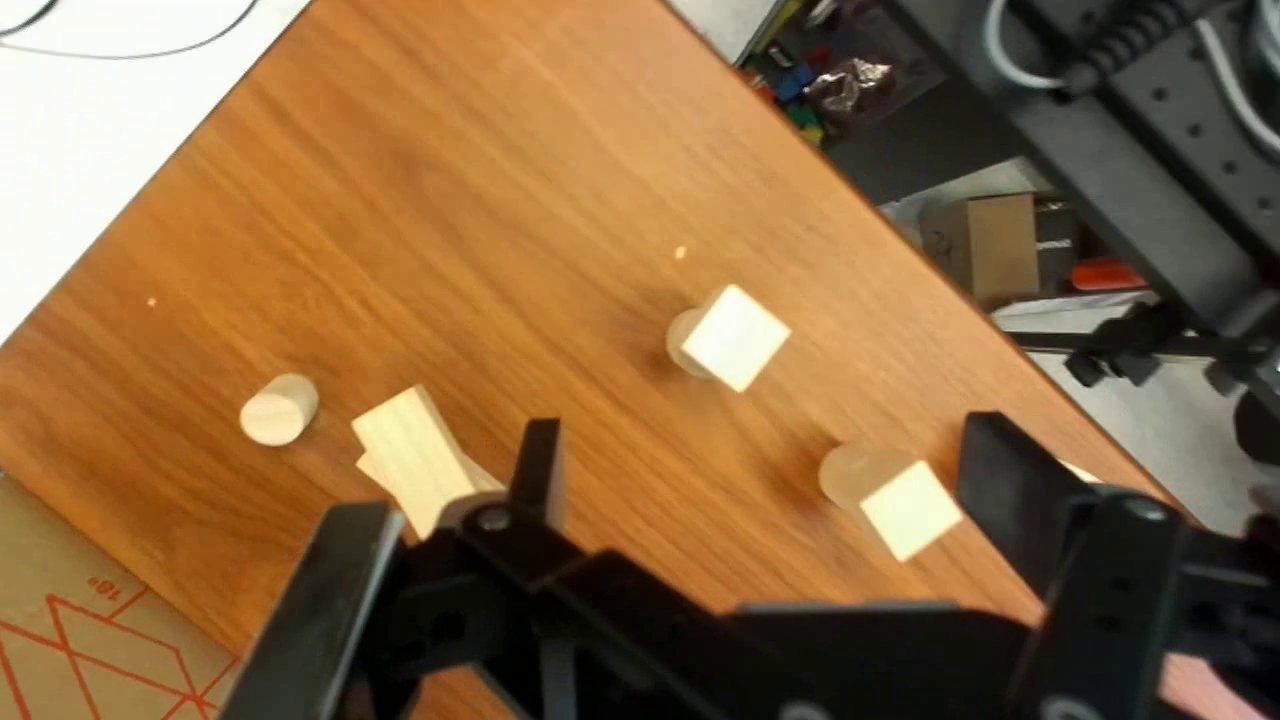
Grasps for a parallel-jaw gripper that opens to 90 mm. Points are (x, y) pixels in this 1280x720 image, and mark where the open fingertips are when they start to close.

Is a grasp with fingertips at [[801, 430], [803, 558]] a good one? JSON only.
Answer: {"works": false, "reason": "slips"}

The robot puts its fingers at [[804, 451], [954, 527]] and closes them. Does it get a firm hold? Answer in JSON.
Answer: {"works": true}

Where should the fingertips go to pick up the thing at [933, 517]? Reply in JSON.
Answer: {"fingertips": [[827, 528], [930, 455]]}

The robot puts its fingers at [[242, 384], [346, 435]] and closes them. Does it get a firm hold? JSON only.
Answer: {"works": true}

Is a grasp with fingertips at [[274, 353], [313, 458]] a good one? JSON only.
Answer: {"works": true}

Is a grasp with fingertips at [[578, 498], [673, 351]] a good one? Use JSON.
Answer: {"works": false, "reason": "finger_hits_object"}

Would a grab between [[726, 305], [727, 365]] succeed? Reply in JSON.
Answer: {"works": false, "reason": "too_narrow"}

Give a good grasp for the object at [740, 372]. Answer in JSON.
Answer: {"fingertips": [[670, 296], [769, 375]]}

